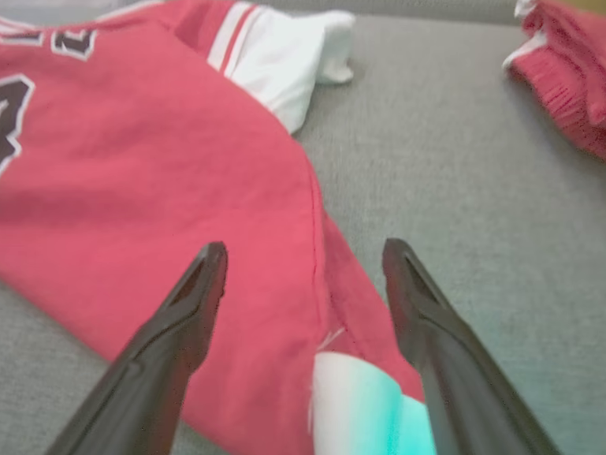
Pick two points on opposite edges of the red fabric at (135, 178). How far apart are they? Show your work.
Physical size ≈ 11.8 cm
Edge pixels: (40, 307), (216, 70)
Size in pixels = √((216 - 40)² + (307 - 70)²) = 295 px
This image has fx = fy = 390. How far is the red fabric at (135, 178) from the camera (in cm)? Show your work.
Depth = focal length × physical size / size in pixels = 390 × 11.8 / 295 = 15.6 cm
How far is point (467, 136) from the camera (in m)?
0.205
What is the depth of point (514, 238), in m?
0.164
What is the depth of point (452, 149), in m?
0.197
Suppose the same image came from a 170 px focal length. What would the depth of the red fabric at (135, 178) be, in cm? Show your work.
Depth = focal length × physical size / size in pixels = 170 × 11.8 / 295 = 6.8 cm
